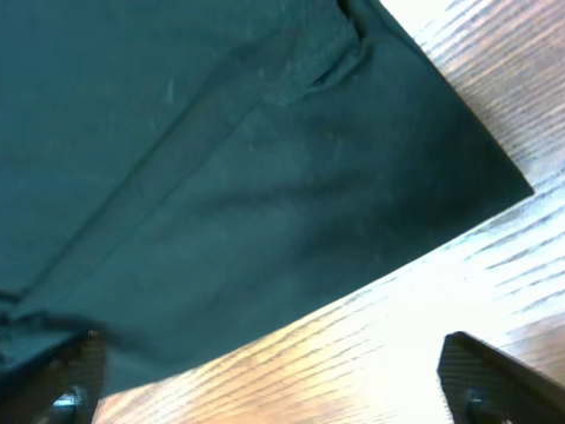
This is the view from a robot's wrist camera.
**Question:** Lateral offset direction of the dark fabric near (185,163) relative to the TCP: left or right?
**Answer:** left

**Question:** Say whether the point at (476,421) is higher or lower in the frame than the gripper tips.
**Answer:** lower

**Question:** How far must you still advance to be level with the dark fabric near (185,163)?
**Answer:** 150 millimeters

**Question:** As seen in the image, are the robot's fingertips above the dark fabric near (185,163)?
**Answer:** no

